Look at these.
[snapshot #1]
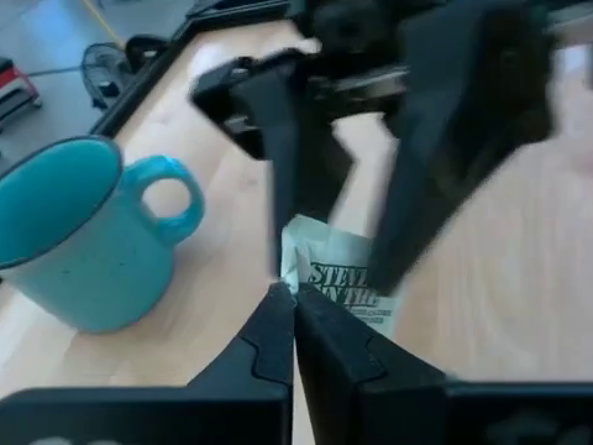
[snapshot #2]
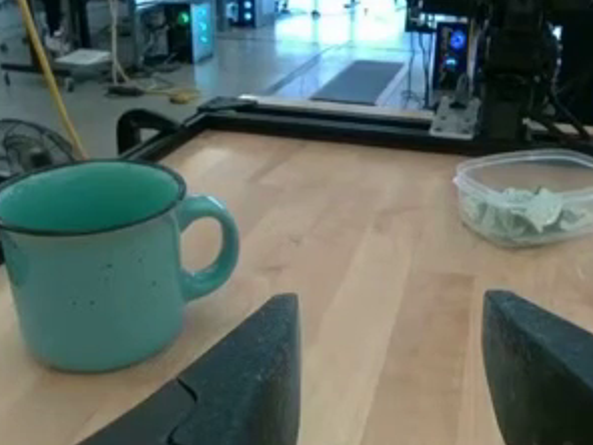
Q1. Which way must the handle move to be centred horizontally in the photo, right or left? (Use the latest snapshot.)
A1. Right

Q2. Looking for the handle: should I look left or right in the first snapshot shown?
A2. Left

